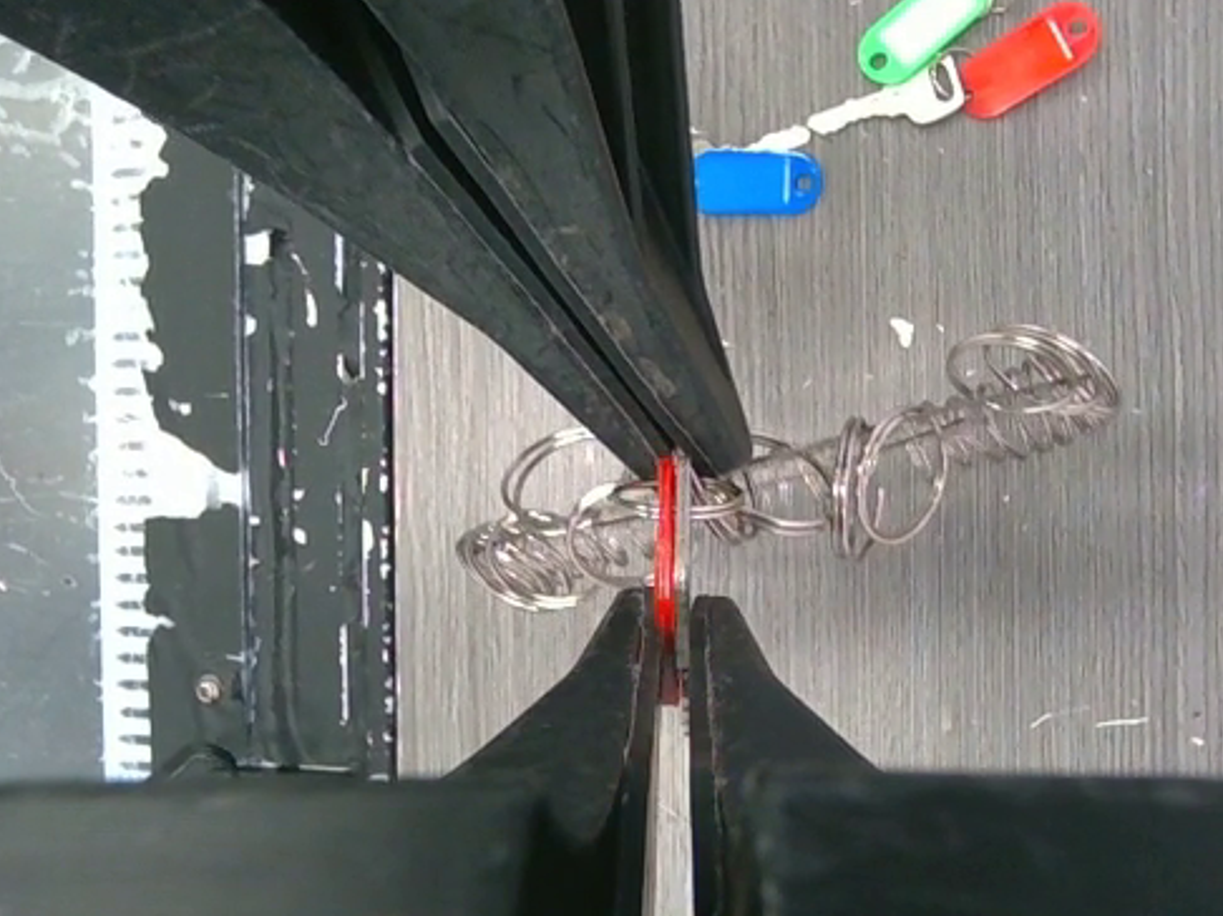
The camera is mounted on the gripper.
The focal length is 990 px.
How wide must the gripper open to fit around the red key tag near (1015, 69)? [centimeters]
2 centimeters
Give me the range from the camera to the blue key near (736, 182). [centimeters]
35 centimeters
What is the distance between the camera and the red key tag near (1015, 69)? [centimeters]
33 centimeters
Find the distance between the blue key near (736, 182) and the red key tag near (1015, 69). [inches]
4 inches
